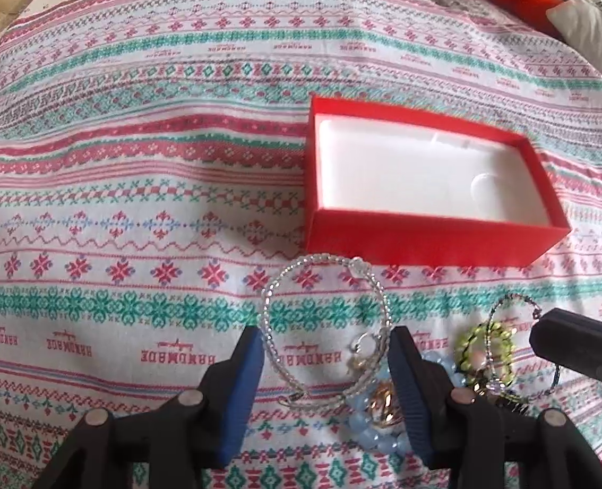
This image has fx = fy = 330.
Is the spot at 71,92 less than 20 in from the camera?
Yes
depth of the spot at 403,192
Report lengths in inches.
7.6 in
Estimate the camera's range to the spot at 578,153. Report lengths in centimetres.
30.7 cm
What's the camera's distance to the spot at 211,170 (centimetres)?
22.6 cm
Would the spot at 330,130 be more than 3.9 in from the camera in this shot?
Yes
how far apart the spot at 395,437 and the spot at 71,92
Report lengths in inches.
15.4 in
